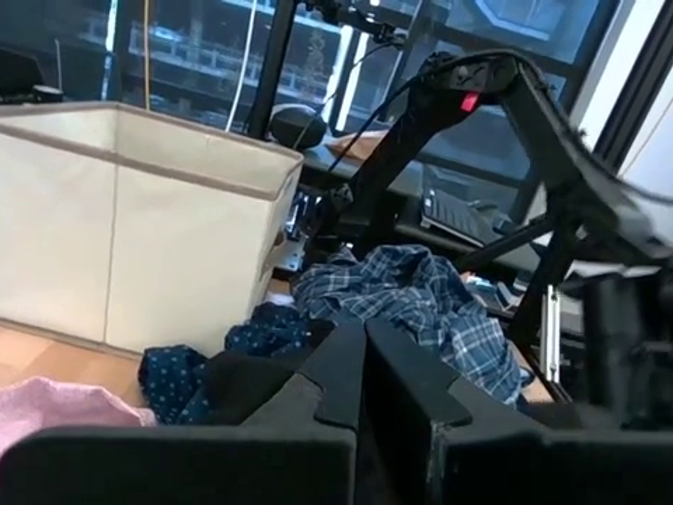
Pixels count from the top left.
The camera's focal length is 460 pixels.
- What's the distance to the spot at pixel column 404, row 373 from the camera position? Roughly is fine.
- 7 centimetres
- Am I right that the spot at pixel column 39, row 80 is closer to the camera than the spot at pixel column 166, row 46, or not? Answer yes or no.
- yes
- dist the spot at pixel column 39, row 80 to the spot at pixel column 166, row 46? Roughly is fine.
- 126 centimetres
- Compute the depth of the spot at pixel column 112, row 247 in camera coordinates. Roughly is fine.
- 42 centimetres
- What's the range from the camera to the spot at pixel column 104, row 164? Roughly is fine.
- 39 centimetres
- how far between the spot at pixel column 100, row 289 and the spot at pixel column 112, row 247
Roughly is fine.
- 5 centimetres
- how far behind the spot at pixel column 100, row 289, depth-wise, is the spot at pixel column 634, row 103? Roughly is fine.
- 20 centimetres
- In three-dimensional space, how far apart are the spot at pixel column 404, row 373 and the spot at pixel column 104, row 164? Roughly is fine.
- 40 centimetres
